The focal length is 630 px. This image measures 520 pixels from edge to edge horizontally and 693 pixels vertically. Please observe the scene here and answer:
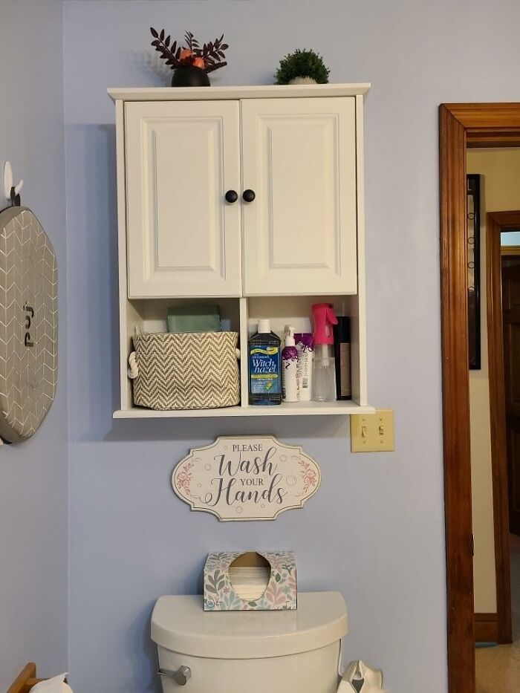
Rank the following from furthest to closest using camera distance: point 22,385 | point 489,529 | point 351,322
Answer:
point 489,529 > point 351,322 > point 22,385

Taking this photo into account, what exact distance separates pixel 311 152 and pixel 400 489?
829 millimetres

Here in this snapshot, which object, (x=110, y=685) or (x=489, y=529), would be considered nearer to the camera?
(x=110, y=685)

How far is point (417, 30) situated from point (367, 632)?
4.86ft

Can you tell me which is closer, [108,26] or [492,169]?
[108,26]

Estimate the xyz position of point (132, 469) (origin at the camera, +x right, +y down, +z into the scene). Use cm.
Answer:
(-31, 30, 155)

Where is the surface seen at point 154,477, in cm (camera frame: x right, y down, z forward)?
(-26, 32, 155)

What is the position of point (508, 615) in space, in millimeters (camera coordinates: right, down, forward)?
(1074, 1162, 2713)

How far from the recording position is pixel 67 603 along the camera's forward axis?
153 centimetres

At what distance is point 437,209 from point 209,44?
67 cm

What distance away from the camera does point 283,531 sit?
1.54 m

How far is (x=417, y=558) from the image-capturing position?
60.8 inches

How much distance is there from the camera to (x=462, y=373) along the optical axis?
1537 mm

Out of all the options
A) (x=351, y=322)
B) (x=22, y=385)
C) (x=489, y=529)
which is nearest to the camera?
(x=22, y=385)

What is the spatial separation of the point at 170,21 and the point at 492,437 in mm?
2084

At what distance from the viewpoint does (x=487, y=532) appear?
2674mm

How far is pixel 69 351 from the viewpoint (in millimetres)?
1549

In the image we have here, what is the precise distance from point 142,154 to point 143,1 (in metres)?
0.48

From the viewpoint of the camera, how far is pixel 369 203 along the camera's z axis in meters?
1.54

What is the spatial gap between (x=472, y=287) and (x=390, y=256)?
3.94 ft

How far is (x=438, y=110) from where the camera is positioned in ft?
5.06

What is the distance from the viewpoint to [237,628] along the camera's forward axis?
1.34 metres

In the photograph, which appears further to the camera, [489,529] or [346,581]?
[489,529]
